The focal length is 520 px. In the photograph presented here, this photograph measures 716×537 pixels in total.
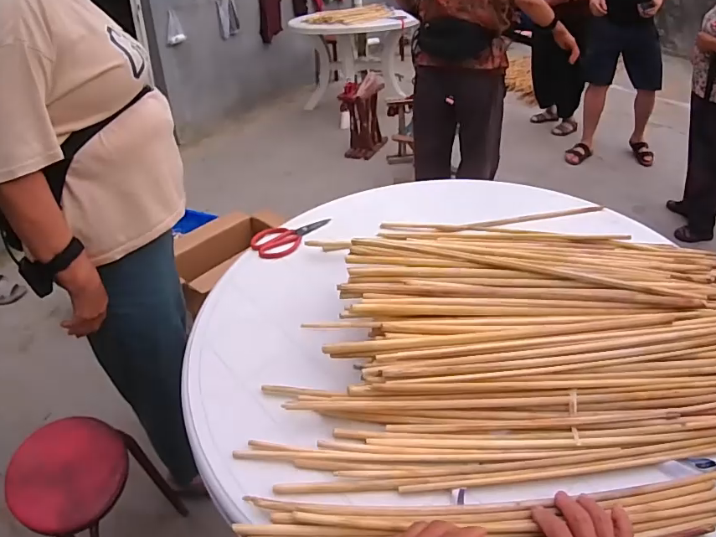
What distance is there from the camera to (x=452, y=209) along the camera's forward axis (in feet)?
3.250

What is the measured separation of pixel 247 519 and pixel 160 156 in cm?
60.1

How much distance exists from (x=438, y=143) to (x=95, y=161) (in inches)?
59.74

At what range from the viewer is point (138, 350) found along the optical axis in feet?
3.079

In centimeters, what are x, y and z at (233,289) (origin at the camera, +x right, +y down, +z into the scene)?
(-20.3, 3.4, 82.9)

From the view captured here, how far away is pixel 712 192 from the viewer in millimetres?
2094

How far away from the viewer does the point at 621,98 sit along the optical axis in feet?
9.337

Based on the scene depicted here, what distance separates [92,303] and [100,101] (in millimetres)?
329

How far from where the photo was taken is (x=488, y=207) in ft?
3.271

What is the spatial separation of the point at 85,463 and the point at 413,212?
78.1 centimetres

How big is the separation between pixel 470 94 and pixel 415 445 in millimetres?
1514

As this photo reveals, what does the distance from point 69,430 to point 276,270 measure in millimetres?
528

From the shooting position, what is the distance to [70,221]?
0.740 metres

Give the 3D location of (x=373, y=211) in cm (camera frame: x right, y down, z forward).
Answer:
(3.1, -11.1, 99.5)

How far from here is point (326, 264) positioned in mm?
865

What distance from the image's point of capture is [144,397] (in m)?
1.001

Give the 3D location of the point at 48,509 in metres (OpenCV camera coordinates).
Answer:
(-0.558, 0.432, 0.735)

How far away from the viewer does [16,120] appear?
22.55 inches
